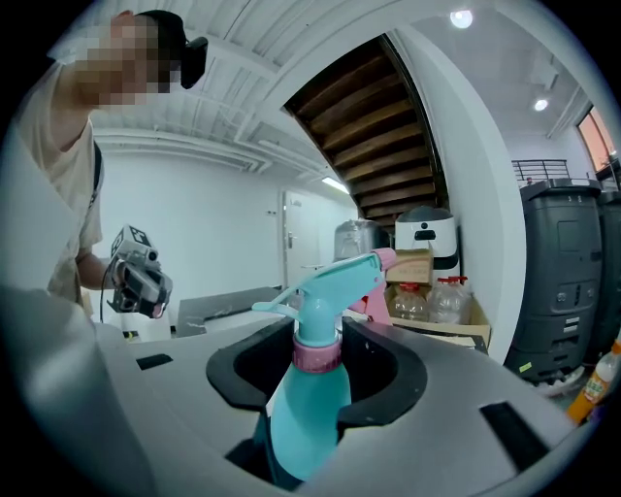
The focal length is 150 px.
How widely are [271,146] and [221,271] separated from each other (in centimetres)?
203.6

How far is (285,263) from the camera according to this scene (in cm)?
281.1

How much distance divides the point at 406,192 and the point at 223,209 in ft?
9.133

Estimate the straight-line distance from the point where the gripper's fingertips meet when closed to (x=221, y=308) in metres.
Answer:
0.592

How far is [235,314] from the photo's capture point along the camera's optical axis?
475 millimetres

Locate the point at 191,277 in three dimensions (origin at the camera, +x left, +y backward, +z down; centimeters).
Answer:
(182.6, -173.4, 43.3)

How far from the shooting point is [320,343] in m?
0.082

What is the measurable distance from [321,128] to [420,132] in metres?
1.122

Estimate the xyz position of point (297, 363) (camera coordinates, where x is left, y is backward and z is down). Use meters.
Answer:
(0.013, -0.081, 0.076)

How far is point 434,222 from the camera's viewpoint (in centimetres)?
95.1

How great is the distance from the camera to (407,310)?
0.761m

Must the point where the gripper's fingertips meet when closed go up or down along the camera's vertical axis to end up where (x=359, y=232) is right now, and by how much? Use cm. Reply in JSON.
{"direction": "up", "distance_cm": 21.3}

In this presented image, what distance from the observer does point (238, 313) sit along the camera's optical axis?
19.35 inches

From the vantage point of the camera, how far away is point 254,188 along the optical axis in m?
2.434

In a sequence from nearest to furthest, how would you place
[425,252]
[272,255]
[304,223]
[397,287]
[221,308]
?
[221,308]
[425,252]
[397,287]
[272,255]
[304,223]

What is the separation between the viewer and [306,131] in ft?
5.012

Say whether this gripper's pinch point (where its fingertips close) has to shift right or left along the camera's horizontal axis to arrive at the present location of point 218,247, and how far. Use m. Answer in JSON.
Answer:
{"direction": "left", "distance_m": 1.515}

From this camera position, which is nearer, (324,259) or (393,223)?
(393,223)

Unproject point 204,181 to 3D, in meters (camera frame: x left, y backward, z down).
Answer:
(1.748, -1.831, -1.029)

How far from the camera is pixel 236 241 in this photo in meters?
2.220

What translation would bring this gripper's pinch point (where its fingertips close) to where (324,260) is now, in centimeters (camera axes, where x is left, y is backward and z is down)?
(-19.2, -351.3, 27.5)

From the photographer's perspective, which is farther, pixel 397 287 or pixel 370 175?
pixel 370 175

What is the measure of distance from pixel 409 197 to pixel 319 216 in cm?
210.7

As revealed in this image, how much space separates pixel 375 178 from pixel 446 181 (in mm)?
1013

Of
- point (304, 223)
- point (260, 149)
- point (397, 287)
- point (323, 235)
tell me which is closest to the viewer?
point (397, 287)

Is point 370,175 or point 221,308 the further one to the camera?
point 370,175

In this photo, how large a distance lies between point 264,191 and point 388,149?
7.060 ft
